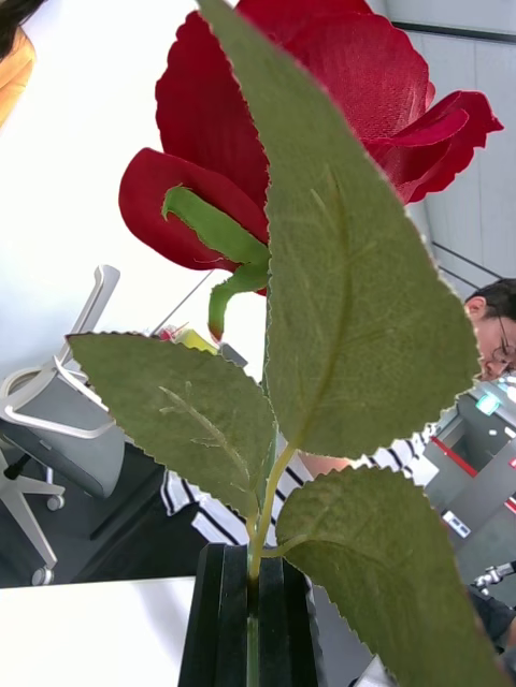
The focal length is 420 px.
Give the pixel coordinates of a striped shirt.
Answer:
[204,505]

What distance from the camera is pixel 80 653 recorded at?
0.518 metres

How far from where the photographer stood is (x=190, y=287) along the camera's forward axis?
2.369 meters

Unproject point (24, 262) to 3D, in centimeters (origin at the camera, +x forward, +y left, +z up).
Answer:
(168.8, 93.2, 32.9)

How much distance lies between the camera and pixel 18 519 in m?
1.503

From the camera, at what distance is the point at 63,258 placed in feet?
5.861

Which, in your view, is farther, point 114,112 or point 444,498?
point 444,498

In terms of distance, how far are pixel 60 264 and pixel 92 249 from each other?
0.492 ft

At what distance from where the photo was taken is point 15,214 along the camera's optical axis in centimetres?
154.2

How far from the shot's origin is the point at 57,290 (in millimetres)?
1875

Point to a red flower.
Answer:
(360, 81)

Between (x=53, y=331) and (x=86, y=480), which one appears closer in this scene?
(x=86, y=480)

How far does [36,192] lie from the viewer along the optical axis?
60.70 inches

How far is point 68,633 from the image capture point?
1.726 feet

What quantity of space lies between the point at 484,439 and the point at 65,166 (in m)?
5.193

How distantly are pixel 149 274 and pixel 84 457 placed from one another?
3.428 feet

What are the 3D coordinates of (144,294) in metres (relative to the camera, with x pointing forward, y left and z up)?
(2.204, 0.579, 0.258)

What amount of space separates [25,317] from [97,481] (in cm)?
91.3

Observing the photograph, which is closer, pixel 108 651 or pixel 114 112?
pixel 108 651
